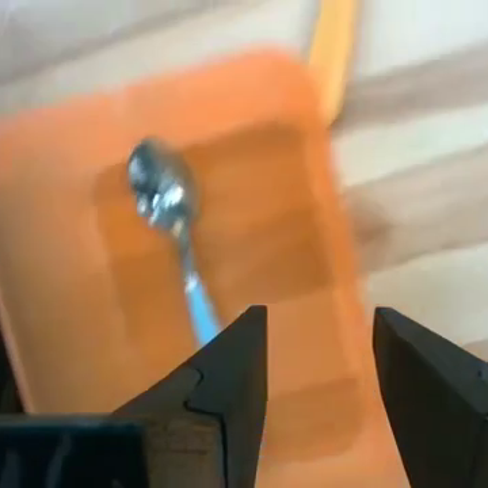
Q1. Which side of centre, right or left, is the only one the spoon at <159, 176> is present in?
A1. Left

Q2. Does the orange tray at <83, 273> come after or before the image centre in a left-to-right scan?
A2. Before

